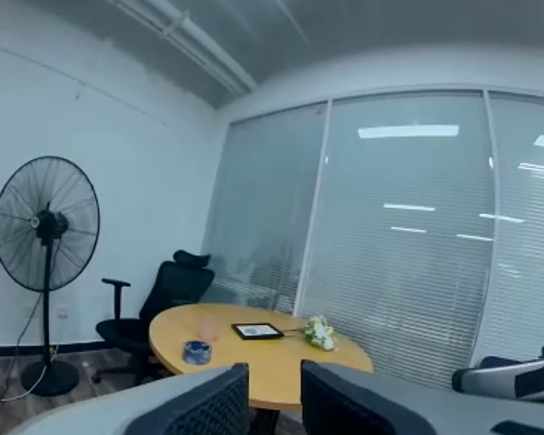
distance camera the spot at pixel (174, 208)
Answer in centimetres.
194.4cm
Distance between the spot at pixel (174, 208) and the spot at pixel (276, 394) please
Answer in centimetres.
181.3cm
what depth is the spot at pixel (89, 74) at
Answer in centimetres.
133.7cm
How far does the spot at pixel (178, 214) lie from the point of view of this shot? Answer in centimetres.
198.0cm
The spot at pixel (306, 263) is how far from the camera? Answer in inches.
55.7in
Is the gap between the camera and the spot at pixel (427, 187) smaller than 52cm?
no
